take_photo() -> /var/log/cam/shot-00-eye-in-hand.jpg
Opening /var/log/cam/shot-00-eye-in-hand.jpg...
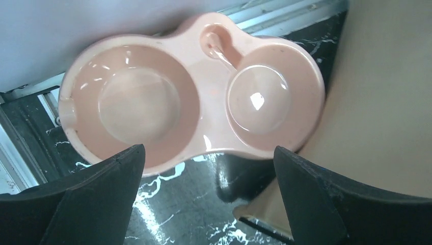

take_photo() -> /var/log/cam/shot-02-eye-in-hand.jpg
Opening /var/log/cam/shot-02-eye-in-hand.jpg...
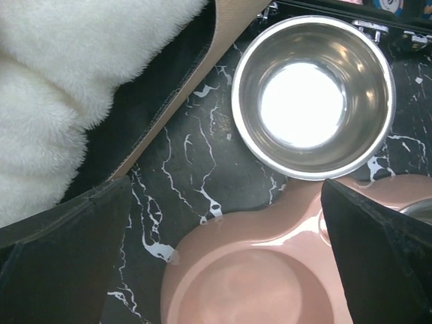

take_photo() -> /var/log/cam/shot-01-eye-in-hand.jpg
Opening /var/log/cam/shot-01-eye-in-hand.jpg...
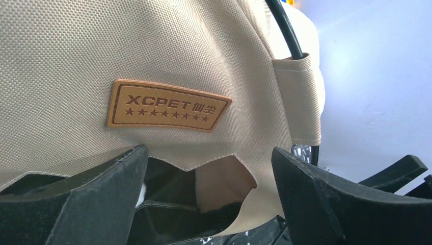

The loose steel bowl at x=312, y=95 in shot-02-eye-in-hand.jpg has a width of one hundred thirty-two millimetres.
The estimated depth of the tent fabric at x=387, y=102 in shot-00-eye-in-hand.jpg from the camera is two hundred seventeen millimetres.
